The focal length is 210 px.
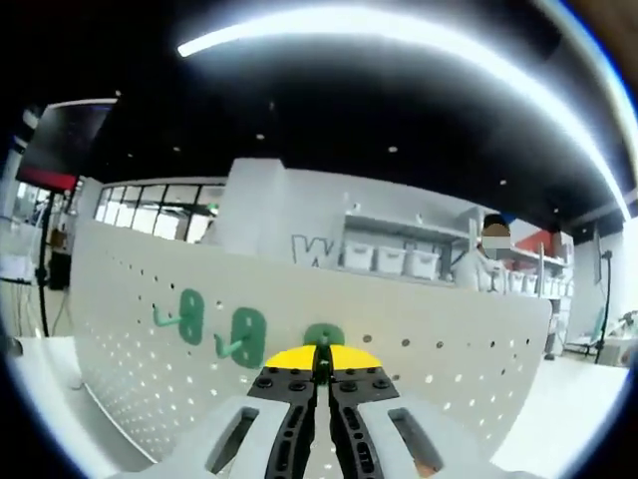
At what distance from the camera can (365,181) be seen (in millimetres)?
2744

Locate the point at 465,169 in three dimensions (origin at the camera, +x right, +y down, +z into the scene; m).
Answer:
(1.848, -1.018, 2.151)

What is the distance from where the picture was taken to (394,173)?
8.607ft

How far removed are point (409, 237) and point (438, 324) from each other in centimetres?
250.8

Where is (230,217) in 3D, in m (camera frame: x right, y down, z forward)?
(-1.216, -0.404, 2.597)

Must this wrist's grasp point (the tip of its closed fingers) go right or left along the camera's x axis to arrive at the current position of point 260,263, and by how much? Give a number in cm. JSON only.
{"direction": "left", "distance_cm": 5.2}

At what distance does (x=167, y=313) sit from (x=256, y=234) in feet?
8.244

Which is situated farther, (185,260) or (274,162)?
(274,162)

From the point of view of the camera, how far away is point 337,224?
2.659m

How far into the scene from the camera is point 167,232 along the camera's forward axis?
10.997ft

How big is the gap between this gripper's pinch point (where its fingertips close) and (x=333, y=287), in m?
0.031

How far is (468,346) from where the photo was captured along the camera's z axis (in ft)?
0.367

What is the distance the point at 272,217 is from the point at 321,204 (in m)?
0.657

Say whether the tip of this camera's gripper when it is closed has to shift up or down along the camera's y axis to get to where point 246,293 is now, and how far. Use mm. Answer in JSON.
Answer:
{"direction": "up", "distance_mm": 24}

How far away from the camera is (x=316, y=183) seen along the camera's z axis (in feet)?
9.168

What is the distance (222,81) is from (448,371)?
252.6cm

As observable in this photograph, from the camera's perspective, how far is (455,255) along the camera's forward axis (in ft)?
7.839

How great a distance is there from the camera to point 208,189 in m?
3.433

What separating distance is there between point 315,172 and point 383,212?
42.79 inches

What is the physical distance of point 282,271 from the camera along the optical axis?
133 mm

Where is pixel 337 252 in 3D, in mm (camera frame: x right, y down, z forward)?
(145, 53, 2075)

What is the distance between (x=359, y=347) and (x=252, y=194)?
2822 millimetres

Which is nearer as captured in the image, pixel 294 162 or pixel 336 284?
pixel 336 284

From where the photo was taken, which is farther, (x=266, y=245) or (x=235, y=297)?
(x=266, y=245)

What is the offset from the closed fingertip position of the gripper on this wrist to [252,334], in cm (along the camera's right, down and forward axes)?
(-5.8, 0.3, 0.1)
